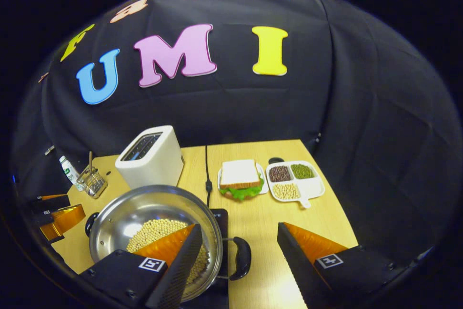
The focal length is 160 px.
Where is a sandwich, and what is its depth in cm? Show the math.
Location: (242, 180)
Edge pixels: (220, 181), (263, 178)
Size in pixels = sqrt((263 - 220)^2 + (181 - 178)^2) = 43 px
Real size ≈ 10.8 cm
Distance from the camera = focal length * real size / size in pixels = 160 * 10.8 / 43 = 40.2 cm
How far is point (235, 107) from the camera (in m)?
0.674
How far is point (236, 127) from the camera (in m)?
0.741
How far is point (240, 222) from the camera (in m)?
0.329
